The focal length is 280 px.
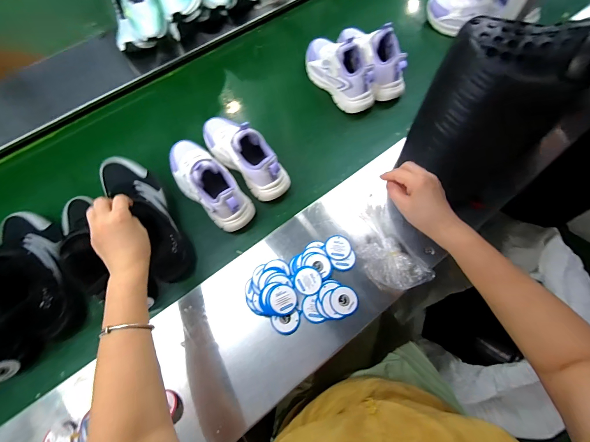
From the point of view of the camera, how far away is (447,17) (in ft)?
2.481

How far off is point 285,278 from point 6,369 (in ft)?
1.551

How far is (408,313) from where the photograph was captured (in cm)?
88.5

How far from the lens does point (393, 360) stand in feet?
1.792

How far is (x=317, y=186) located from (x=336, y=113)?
22.8 centimetres

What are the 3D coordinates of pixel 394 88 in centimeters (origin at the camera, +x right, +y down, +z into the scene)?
(24.0, -31.9, 68.1)

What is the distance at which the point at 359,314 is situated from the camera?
48.4 cm

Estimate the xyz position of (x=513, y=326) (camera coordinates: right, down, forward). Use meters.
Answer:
(0.273, 0.132, 0.355)

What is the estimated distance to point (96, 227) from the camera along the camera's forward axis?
0.393m

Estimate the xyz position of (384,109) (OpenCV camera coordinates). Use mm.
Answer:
(223, -277, 706)

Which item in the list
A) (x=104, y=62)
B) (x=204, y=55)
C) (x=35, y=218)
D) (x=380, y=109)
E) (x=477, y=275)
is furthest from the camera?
(x=104, y=62)

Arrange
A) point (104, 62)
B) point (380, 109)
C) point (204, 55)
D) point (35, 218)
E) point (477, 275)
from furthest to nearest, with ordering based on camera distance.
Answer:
point (104, 62)
point (204, 55)
point (380, 109)
point (35, 218)
point (477, 275)

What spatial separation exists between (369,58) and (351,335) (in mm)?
604

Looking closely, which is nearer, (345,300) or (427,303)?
(345,300)

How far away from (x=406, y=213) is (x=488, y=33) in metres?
0.250

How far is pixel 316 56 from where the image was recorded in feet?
2.297

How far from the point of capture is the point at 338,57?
2.063 ft

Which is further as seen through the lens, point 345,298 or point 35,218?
point 35,218

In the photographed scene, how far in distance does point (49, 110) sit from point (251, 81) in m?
1.904

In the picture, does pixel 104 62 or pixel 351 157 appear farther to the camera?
pixel 104 62

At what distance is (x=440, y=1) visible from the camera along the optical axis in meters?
0.766

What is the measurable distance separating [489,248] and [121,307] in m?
0.478

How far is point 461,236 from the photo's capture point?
1.201 feet
